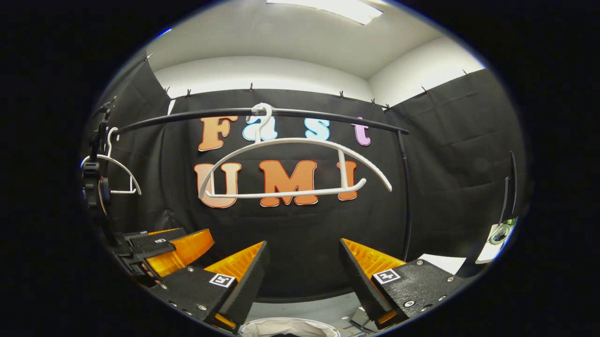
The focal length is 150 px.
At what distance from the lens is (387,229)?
1027 mm

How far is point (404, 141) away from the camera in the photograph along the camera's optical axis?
1127mm

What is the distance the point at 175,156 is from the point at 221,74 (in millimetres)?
1215

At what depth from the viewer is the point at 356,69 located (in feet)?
5.626

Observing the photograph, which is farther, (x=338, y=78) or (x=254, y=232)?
(x=338, y=78)

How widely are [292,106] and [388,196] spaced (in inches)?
44.50

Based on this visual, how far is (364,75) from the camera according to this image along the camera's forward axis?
1.816m

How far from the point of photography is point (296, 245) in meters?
0.852

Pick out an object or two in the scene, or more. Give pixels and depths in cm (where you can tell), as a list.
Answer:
- black rail (300, 113): 31.2 cm
- white hanger (290, 168)
- laundry hamper (262, 326)

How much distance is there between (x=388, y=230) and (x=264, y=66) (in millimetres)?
2406

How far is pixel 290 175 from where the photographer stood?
0.972m

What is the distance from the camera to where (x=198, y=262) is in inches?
27.47

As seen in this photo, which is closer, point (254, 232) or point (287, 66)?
point (254, 232)

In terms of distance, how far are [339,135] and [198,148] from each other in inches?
40.35

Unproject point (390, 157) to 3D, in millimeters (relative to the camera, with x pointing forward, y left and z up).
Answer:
(1194, -817, 152)

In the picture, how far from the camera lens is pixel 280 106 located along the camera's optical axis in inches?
40.24

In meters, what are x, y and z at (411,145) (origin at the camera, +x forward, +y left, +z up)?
(1.054, -0.989, 0.267)
